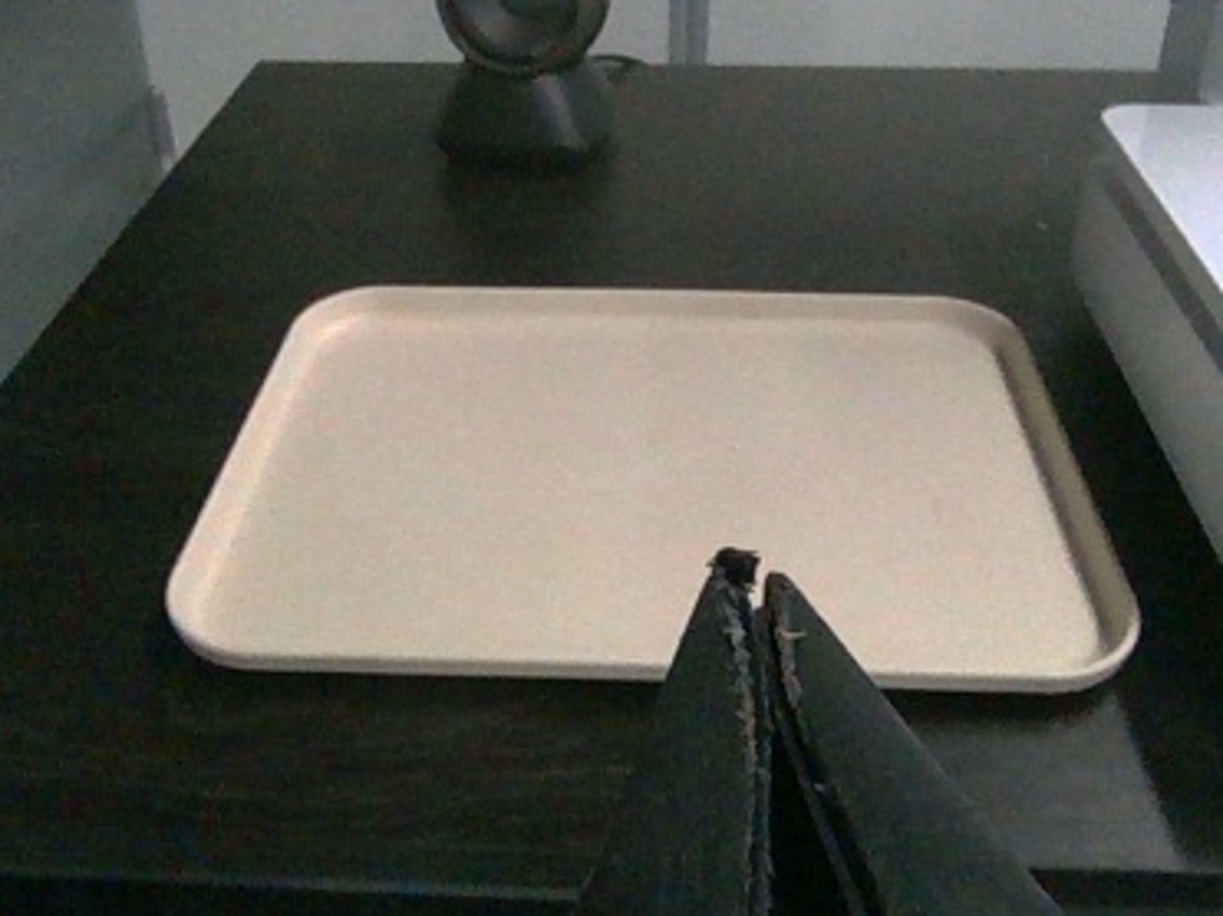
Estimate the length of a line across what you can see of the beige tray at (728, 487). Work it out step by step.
Actual span ≈ 30.0 cm
Opposite edges: (222, 472), (1085, 498)
Span in the image = √((1085 − 222)² + (498 − 472)²) = 863 px
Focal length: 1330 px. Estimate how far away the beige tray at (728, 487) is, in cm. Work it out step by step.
Depth = focal length × actual span / span in the image = 1330 × 30.0 / 863 = 46.2 cm
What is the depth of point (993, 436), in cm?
49.6
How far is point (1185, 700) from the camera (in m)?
0.387
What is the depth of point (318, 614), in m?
0.419
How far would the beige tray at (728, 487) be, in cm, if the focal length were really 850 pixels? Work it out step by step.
Depth = focal length × actual span / span in the image = 850 × 30.0 / 863 = 29.5 cm
